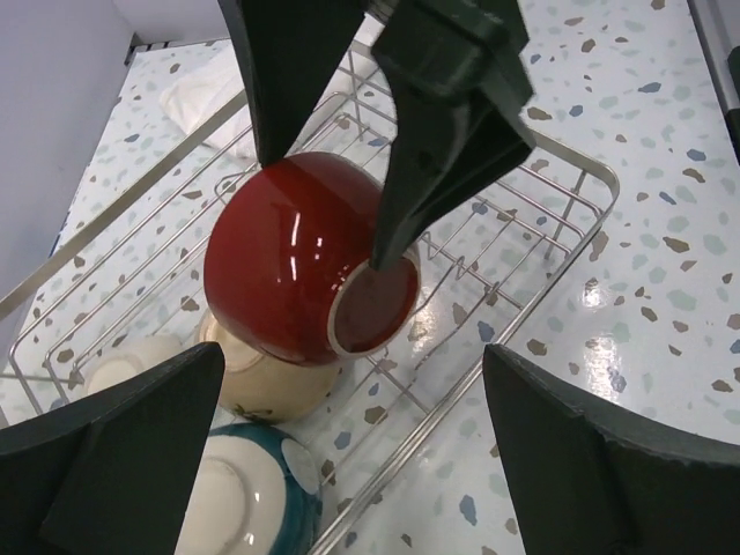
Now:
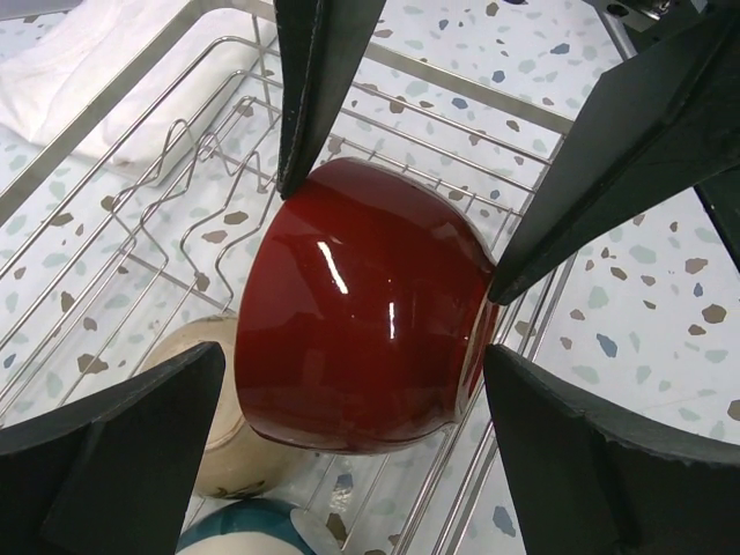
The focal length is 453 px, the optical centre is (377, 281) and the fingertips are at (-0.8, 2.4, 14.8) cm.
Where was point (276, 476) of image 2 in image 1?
[286, 413]
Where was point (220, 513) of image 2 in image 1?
[236, 424]
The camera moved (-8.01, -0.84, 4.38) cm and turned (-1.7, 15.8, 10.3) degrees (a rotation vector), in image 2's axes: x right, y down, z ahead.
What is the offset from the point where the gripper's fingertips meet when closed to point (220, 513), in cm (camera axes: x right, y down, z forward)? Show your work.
Match in image 1: (236, 424)
Lens distortion: small
Without the rotation = (236, 424) rotated by (1.7, -15.8, -10.3) degrees = (117, 464)
Shift in x = 117 − 220 = -103 px
Pixels from centre = 117 − 377 = -260 px
Depth = (focal length × move right − pixels from centre × move ahead) / shift = (453 × (-8.01) − (-260) × 4.38) / (-103) = (-3628.53 − (-1138.8)) / (-103) = -2489.73 / (-103) = 24.2 cm
Right of the camera ≈ -8.5 cm
Down from the camera ≈ 12.6 cm
Offset = (right, down, depth) − fingertips = (-8.5, 12.6, 24.2) − (-0.8, 2.4, 14.8) = (-7.7, 10.2, 9.4) cm
Between the fingers? no
